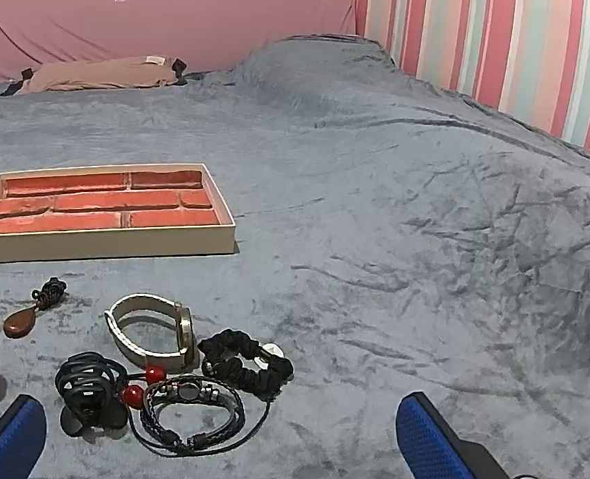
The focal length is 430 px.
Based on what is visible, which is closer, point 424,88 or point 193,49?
point 424,88

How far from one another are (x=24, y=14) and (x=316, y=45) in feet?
4.69

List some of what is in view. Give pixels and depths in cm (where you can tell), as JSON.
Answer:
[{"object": "white-strapped watch", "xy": [154, 333], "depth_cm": 34.1}, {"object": "compartmented tray", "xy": [94, 246], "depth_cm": 41.5}, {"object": "black scrunchie", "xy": [247, 362], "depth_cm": 33.5}, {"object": "braided cord bracelet", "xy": [192, 414]}]

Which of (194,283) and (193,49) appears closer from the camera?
(194,283)

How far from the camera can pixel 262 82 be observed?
158.8cm

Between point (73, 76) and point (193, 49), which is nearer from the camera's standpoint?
point (73, 76)

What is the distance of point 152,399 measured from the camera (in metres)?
0.27

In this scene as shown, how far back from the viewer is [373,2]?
77.46 inches

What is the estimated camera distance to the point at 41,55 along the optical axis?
166.8 cm

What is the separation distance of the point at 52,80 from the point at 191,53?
2.258 feet

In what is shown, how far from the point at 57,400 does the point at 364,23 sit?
2305 mm

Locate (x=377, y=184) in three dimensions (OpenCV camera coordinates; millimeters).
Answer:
(136, -91, 687)

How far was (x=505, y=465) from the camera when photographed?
0.861ft

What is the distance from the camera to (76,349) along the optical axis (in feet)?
0.98

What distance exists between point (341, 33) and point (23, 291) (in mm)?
2165

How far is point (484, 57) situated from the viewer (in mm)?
1330

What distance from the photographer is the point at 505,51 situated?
48.34 inches

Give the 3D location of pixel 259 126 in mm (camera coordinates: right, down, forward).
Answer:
(-87, -300, 1099)
